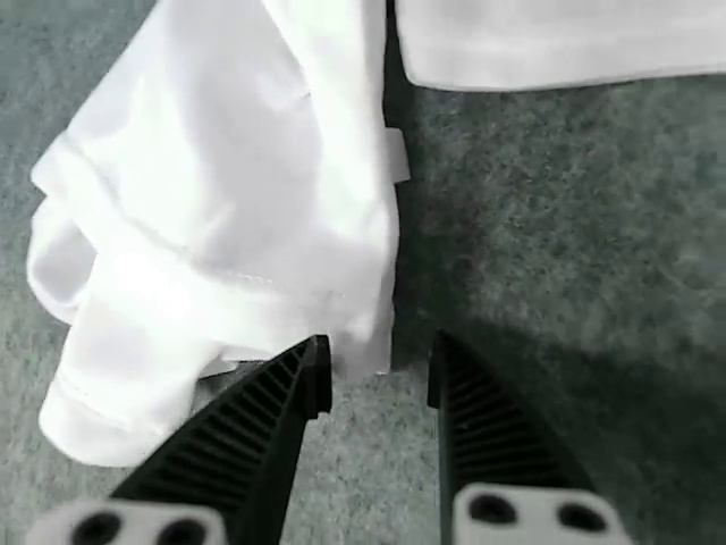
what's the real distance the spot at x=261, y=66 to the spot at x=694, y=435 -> About 6.2 in.
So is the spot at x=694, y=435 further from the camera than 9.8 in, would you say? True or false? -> False.
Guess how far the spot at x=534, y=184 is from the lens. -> About 5.3 in.
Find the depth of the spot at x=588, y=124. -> About 5.1 in.
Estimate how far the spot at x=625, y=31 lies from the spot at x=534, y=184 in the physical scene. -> About 1.6 in.
